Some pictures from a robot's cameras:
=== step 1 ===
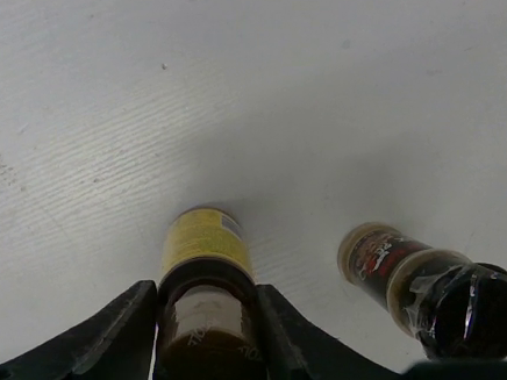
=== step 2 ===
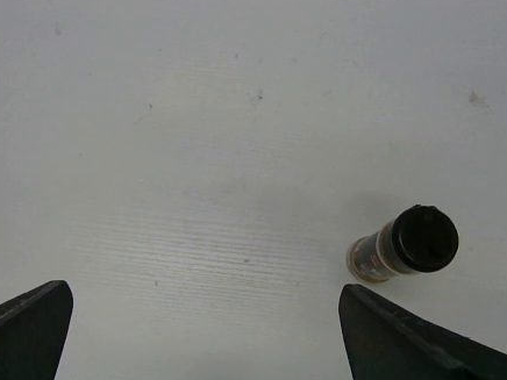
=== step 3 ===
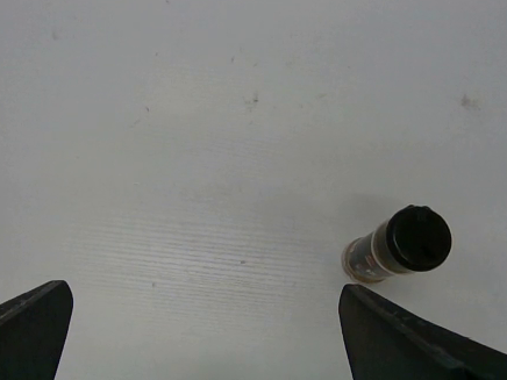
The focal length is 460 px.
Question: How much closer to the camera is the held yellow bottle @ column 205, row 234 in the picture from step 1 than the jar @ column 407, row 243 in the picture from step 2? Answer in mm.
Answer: 84 millimeters.

